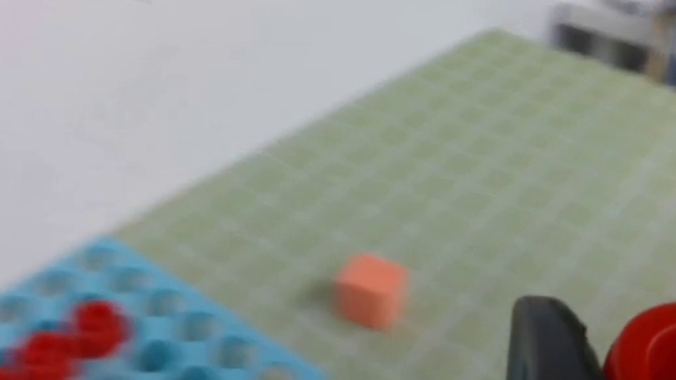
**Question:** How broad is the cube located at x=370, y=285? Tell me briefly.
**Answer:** About 5cm, judging by the image.

